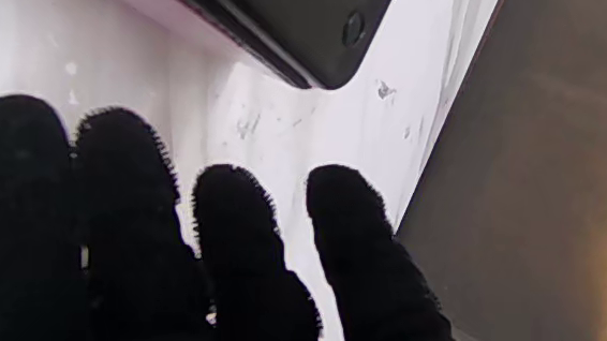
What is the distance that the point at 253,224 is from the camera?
0.371 ft

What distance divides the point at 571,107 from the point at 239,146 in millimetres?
276

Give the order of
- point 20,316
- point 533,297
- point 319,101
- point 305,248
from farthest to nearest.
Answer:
point 533,297 > point 305,248 > point 319,101 > point 20,316

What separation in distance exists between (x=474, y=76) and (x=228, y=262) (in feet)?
1.333

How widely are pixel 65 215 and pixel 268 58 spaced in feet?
0.284

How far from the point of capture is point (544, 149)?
1.419 ft

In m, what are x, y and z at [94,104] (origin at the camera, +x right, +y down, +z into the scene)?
(-0.072, -0.023, 0.205)

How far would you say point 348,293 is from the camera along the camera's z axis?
4.24 inches

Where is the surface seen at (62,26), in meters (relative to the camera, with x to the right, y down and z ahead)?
(-0.076, -0.046, 0.185)

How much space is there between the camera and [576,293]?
0.405m

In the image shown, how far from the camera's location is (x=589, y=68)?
1.401 feet

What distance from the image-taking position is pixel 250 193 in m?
0.118

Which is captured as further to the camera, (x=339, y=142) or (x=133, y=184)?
(x=339, y=142)

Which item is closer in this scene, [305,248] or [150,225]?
[150,225]

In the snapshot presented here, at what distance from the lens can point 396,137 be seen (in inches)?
16.45

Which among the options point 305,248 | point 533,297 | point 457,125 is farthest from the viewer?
point 457,125

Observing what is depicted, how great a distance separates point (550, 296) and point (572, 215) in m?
0.060

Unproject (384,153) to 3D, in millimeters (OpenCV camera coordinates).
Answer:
(57, -12, 410)

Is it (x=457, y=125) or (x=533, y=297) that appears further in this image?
(x=457, y=125)

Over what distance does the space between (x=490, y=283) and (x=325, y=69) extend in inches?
12.53

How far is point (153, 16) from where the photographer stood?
8.07 inches

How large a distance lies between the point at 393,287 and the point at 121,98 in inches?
5.66

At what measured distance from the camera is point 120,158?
9.9 centimetres
